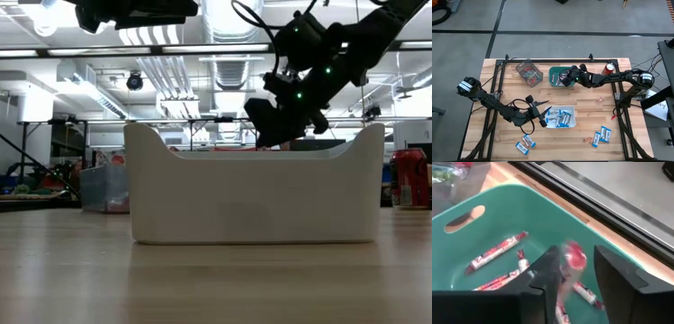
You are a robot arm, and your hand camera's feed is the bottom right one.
The gripper-frame move from the fingertips to the red-and-white stick candy located at (586, 292) is 16 mm to the right, 94 mm down and 70 mm forward.
Measured at the fingertips, my distance to the green bin located at (439, 241) is 153 mm.
